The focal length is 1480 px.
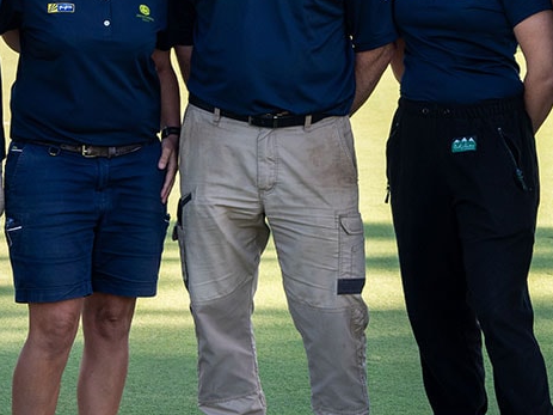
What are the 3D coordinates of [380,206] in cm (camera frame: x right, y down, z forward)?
(76, -1, 1073)

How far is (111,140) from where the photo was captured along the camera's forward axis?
15.6 feet

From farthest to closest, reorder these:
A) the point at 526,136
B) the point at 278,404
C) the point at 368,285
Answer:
the point at 368,285, the point at 278,404, the point at 526,136

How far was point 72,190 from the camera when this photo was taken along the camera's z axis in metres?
4.73

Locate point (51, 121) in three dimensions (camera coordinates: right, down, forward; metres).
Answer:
(-0.72, -0.27, 4.71)

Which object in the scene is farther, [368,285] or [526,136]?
[368,285]

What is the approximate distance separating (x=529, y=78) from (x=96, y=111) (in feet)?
4.62

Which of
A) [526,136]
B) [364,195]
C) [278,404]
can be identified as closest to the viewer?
[526,136]

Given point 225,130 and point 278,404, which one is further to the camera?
point 278,404

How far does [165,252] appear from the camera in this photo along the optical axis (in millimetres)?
9120

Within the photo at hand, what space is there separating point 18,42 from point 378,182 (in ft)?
22.9

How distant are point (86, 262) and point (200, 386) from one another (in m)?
0.58

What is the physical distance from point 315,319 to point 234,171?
0.56 metres

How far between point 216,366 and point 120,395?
0.33 meters

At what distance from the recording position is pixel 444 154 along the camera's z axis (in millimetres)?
4635

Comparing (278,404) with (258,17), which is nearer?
(258,17)

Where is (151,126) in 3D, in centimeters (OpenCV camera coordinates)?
(-41, -27, 483)

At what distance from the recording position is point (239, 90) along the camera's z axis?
189 inches

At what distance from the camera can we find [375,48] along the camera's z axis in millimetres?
4879

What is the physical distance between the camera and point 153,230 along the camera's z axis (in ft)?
15.9

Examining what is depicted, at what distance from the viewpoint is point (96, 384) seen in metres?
4.87

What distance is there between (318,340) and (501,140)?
3.03 ft

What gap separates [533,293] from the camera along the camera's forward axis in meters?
7.74
